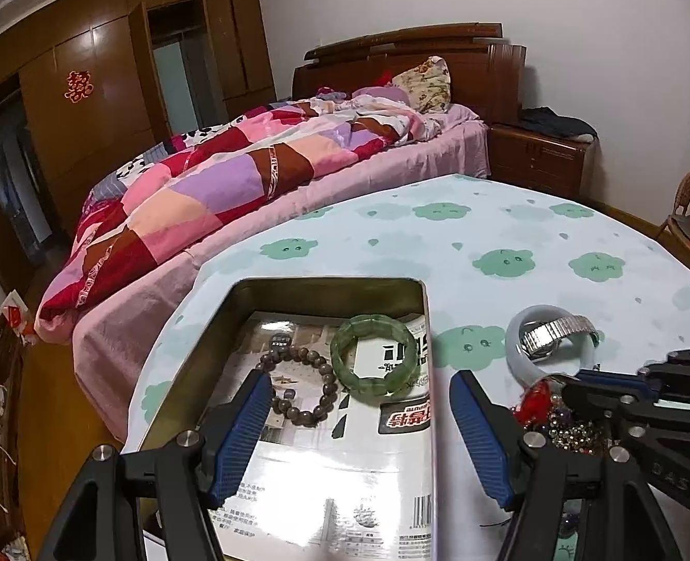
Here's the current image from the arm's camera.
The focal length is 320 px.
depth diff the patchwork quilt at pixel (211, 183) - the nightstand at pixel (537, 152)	-43.4 centimeters
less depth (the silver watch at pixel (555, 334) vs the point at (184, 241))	the silver watch at pixel (555, 334)
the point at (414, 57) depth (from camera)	160.1 centimeters
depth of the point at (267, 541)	12.1 centimeters
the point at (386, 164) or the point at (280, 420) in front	the point at (280, 420)
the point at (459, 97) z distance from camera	151.1 centimeters
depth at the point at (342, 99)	186.8 centimeters
